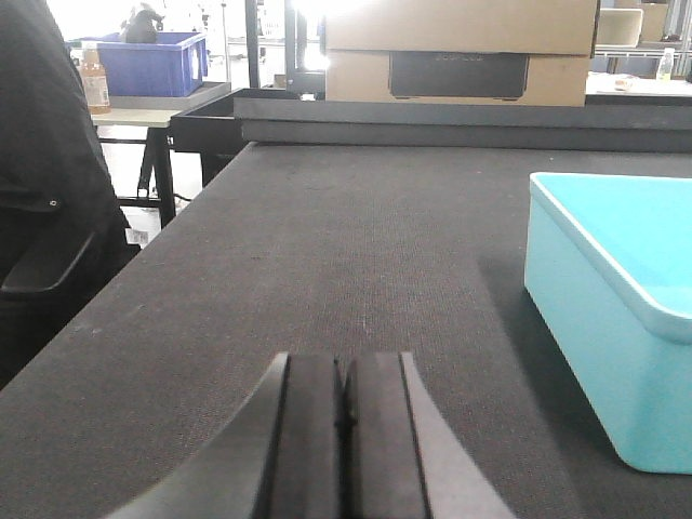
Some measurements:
[request] How far does the camera sit from the dark royal-blue bin located at 147,63?
[A] 1502 millimetres [B] 2693 millimetres [C] 837 millimetres [D] 4830 millimetres
[reply] A
[request] How far does the camera sit from pixel 444,414?
[A] 323 millimetres [B] 157 millimetres [C] 76 millimetres
[reply] A
[request] How far does the camera sit from the bottle located at 94,81?
[A] 2825 millimetres [B] 11334 millimetres [C] 5658 millimetres [D] 1410 millimetres
[reply] D
[request] How far does the camera sit from pixel 23,68?
[A] 574 millimetres [B] 1189 millimetres [C] 398 millimetres [D] 826 millimetres
[reply] D
[request] How far does the camera sit from pixel 593,125?
[A] 1400 millimetres [B] 938 millimetres
[reply] B
[request] How far does the camera sit from pixel 335,217?
[A] 637 millimetres [B] 379 millimetres
[reply] A
[request] Is pixel 213,144 further away from the camera than pixel 90,278?
[A] No [B] Yes
[reply] B
[request] Pixel 444,414 and pixel 335,217: distance?
[A] 345 millimetres [B] 162 millimetres
[reply] A
